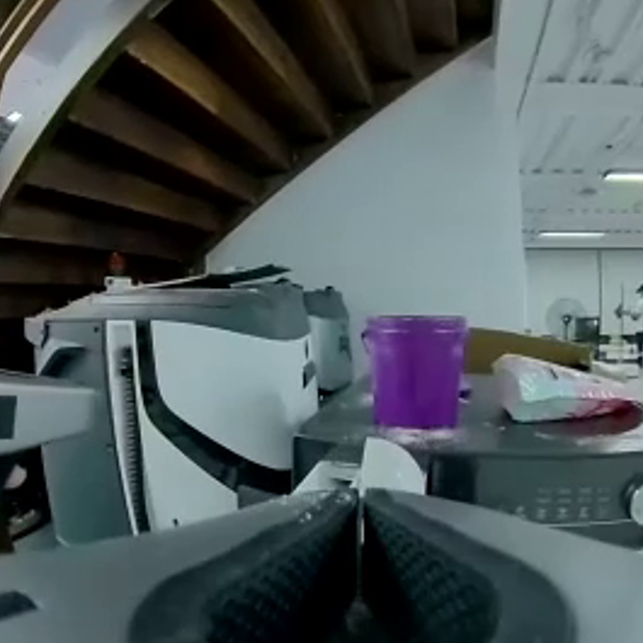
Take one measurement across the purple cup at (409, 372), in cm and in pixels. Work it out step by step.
Actual span ≈ 13.5 cm
Opposite edges: (372, 372), (462, 372)
Apparent span = 462 − 372 = 90 px
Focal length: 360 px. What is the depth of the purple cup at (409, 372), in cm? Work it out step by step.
Depth = focal length × actual span ÷ apparent span = 360 × 13.5 ÷ 90 = 54.0 cm
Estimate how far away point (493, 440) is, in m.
0.467
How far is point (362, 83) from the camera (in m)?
1.573
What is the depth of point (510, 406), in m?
0.553
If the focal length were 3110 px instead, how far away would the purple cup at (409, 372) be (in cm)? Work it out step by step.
Depth = focal length × actual span ÷ apparent span = 3110 × 13.5 ÷ 90 = 466.5 cm
